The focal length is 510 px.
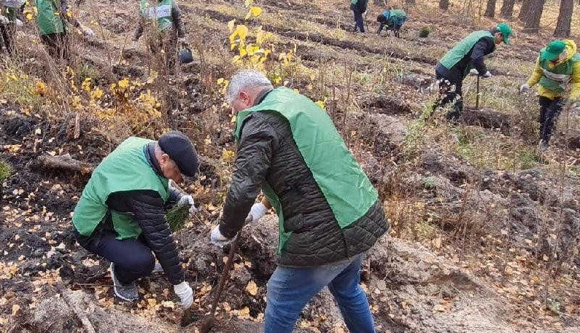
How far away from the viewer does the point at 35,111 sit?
16.1 feet

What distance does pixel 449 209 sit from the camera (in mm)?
4676

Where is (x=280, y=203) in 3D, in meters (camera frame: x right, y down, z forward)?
(-0.06, 0.18, 2.48)

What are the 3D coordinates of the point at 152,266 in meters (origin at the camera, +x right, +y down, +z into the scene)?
(-0.87, 0.63, 3.08)

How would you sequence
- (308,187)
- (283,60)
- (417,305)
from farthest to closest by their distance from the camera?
(283,60) > (417,305) > (308,187)

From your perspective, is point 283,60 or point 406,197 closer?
point 406,197

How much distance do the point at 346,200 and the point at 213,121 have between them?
2.65 metres

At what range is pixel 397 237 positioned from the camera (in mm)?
4205

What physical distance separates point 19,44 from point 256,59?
11.1 feet

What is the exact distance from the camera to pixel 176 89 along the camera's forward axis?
5.35 metres

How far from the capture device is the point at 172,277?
116 inches

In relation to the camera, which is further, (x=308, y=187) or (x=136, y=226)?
(x=136, y=226)

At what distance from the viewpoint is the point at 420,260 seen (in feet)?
12.8

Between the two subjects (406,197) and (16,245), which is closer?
(16,245)

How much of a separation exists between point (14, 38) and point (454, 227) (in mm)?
5171

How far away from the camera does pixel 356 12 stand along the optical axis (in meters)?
13.1

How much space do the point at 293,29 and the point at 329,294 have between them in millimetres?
9536

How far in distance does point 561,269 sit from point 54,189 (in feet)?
13.2

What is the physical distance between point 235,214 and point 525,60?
11.9m

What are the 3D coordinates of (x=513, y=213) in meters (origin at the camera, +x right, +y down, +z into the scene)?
(1.87, 0.41, 4.91)

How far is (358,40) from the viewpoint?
12.0 meters

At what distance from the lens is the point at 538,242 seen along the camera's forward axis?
453 centimetres

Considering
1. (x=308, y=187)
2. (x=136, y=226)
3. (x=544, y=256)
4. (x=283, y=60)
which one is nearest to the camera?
(x=308, y=187)
